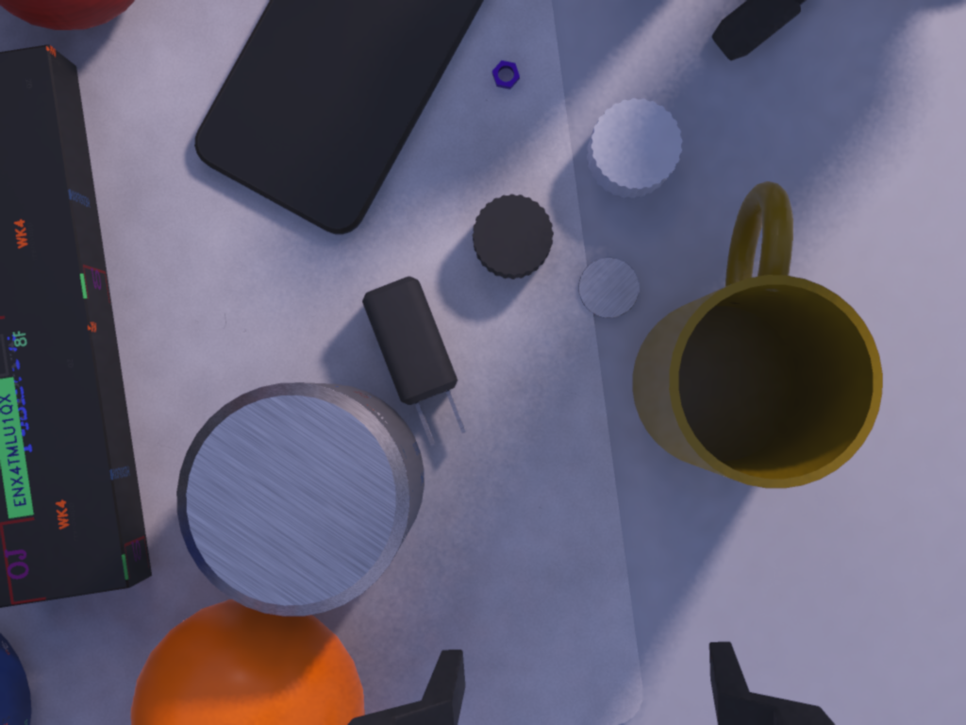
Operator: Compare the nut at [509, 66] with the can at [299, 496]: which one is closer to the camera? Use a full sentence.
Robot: Of the nut at [509, 66] and the can at [299, 496], the shallower in depth is the can.
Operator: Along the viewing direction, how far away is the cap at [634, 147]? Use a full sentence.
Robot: The z-distance from the camera to the cap at [634, 147] is 53.3 cm.
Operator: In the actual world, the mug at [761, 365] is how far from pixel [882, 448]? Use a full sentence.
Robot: The actual distance between the mug at [761, 365] and pixel [882, 448] is close to 5.8 cm.
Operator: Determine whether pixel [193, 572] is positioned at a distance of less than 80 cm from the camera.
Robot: Yes.
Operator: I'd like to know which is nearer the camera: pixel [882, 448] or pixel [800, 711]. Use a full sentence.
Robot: Of pixel [882, 448] and pixel [800, 711], the camera is closer to pixel [800, 711].
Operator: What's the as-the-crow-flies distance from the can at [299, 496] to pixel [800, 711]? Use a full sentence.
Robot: The segment joining the can at [299, 496] and pixel [800, 711] has a length of 19.2 cm.
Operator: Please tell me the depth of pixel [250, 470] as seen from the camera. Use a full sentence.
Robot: From where the picture was taken, pixel [250, 470] is about 44.6 cm away.
